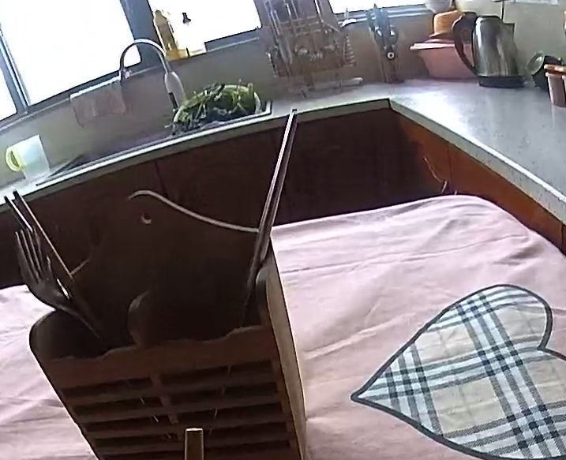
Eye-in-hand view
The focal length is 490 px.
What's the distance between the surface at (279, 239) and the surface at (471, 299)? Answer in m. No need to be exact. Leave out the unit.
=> 0.3
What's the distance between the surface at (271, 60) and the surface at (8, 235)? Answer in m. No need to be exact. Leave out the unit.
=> 1.1
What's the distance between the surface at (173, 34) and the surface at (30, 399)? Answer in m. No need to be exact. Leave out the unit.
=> 1.6
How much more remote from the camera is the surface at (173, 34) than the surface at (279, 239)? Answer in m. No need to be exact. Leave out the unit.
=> 1.1
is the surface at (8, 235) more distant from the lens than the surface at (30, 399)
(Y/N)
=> Y
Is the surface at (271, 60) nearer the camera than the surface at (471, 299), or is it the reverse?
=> surface at (471, 299)
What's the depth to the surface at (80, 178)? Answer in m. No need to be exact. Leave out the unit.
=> 1.4
